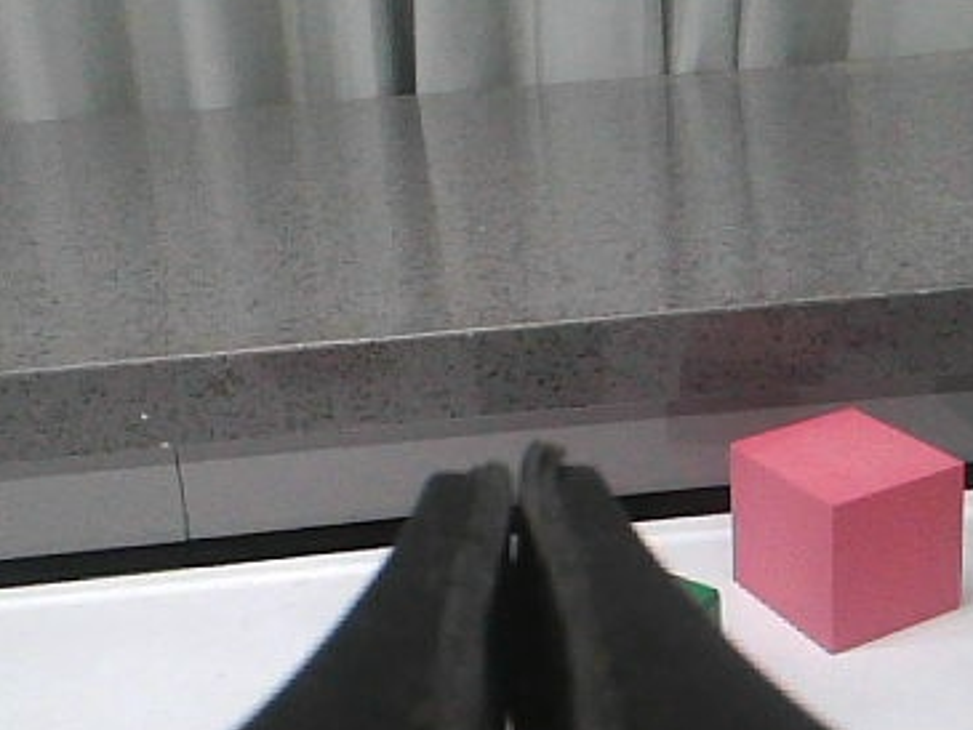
Question: I'm curious how wide the red cube at x=849, y=504 is. No need to be exact.
Answer: ~8 cm

Question: What's the camera's distance to the red cube at x=849, y=504? No need to be exact.
Answer: ~45 cm

